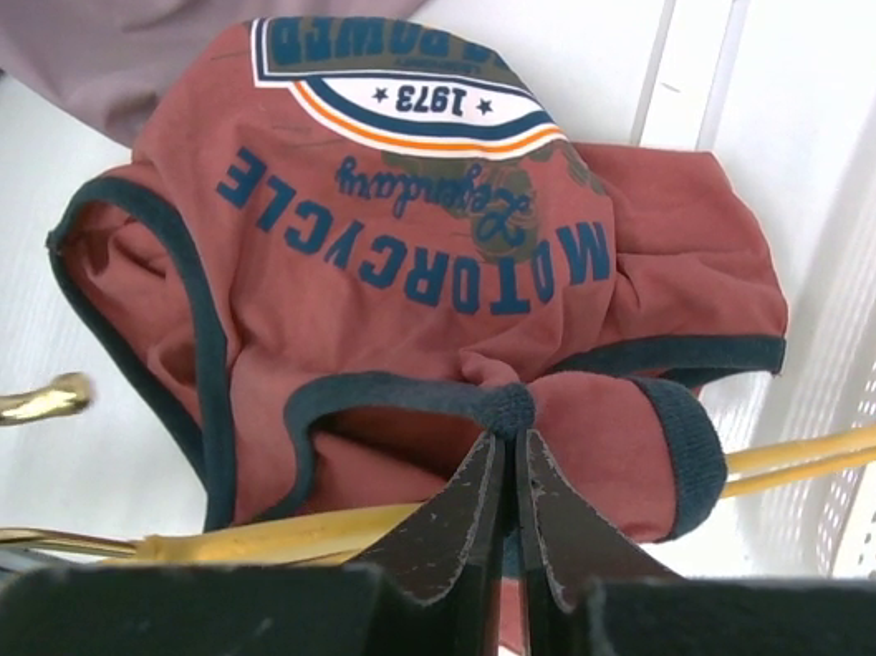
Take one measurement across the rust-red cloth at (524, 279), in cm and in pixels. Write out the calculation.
True size: about 37.5 cm
Edge pixels: (54, 265), (779, 288)
Size in the image = sqrt((779 - 54)^2 + (288 - 265)^2) = 725 px
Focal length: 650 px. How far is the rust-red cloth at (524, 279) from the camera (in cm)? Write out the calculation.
Distance = focal length * true size / size in the image = 650 * 37.5 / 725 = 33.6 cm
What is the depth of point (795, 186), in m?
0.36
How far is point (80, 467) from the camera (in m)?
0.38
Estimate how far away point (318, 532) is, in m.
0.16
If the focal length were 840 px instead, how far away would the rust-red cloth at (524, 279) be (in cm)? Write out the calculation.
Distance = focal length * true size / size in the image = 840 * 37.5 / 725 = 43.4 cm
